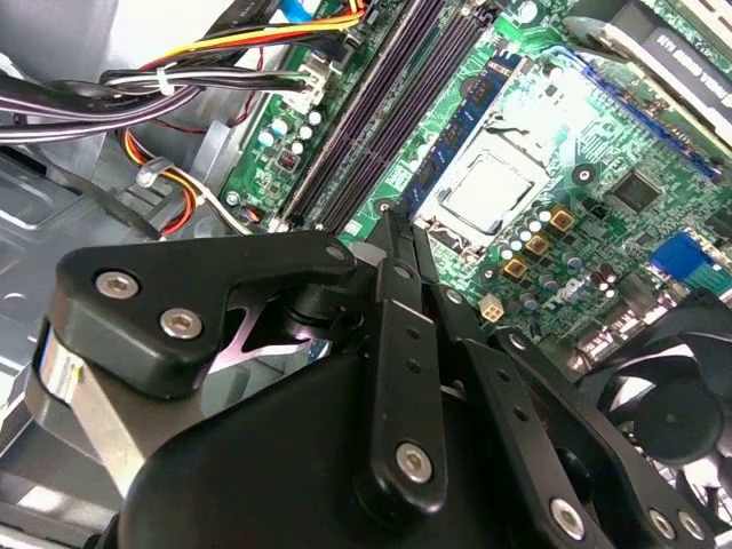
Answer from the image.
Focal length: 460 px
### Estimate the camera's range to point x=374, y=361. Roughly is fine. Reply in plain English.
84 millimeters from the camera.

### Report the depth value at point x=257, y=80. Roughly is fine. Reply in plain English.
Depth: 179 millimeters.

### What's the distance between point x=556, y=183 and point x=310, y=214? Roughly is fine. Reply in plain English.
That's roughly 133 millimeters.

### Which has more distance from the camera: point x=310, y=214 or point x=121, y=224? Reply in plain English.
Point x=310, y=214 is deeper.

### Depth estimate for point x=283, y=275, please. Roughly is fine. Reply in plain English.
Roughly 100 millimeters from the viewpoint.

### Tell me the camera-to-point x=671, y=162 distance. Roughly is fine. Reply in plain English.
About 230 millimeters from the camera.

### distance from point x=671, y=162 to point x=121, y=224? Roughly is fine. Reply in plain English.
It's about 268 millimeters.

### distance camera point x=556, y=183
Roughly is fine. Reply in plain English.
I'd estimate 240 millimeters.

